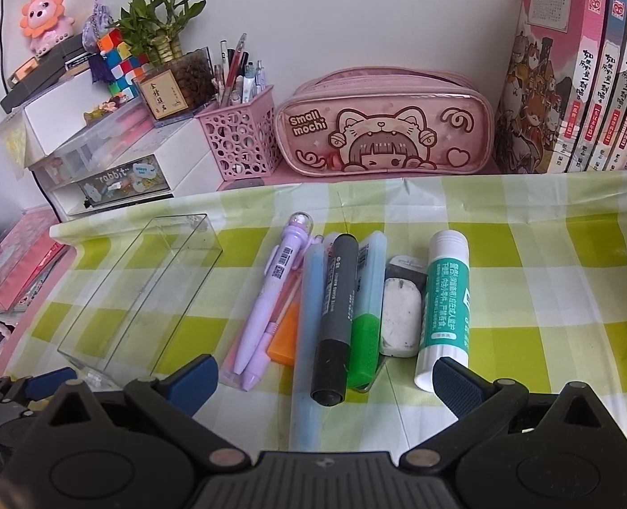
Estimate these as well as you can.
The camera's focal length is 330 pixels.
Input: Find the depth of point 257,449. Report lengths in cm. A rough figure will do. Say it as you would aloud.
Output: seventeen centimetres
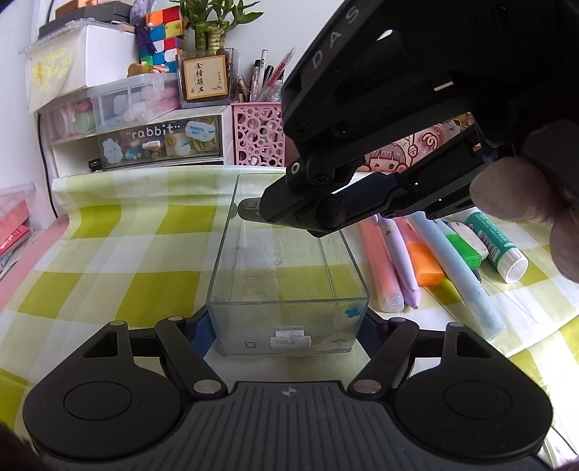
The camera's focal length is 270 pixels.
Input: Find the depth of point 388,259. Report lengths in cm. A rough figure will do. Say it as you would aloud.
Output: nineteen centimetres
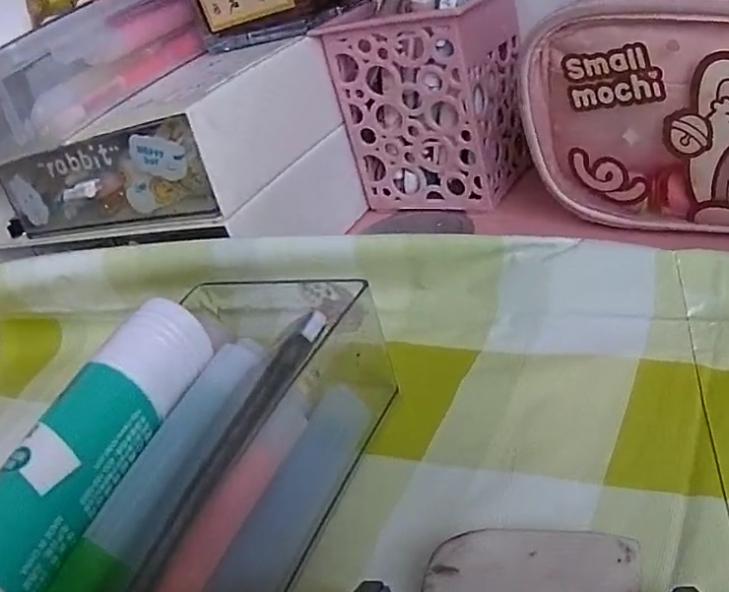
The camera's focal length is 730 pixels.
Input: Find the depth of point 705,128. Report lengths in cm. A rough figure will do. Say it as you would aloud.
Output: twenty-four centimetres
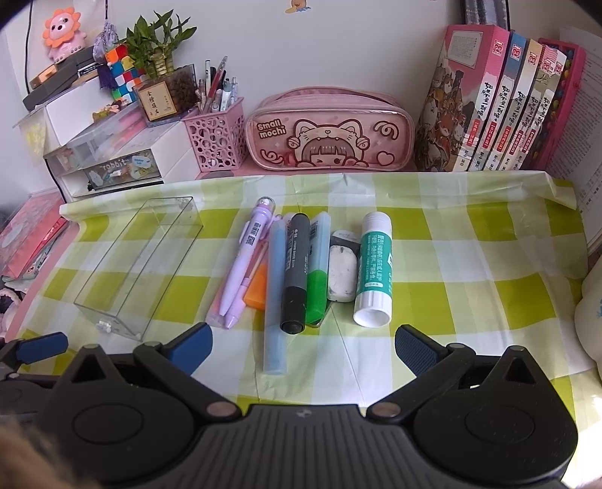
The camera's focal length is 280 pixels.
Input: Find the depth of point 534,204. Report lengths in cm. A rough figure will do. Say it as you would aloud.
Output: twenty-five centimetres
